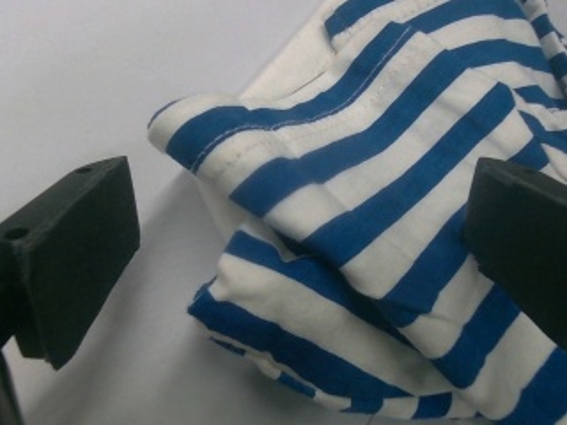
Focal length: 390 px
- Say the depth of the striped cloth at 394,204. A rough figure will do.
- Roughly 100 mm from the viewpoint.
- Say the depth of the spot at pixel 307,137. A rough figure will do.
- Roughly 102 mm from the viewpoint.
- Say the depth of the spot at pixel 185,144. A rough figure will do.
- Roughly 85 mm from the viewpoint.
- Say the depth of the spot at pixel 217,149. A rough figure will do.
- Roughly 84 mm from the viewpoint.
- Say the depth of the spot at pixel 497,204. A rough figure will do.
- Roughly 78 mm from the viewpoint.
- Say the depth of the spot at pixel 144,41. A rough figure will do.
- Roughly 136 mm from the viewpoint.
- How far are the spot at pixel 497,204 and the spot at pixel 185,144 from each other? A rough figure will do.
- Looks like 67 mm.
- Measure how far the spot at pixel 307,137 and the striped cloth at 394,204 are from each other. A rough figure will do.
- Around 29 mm, point to point.
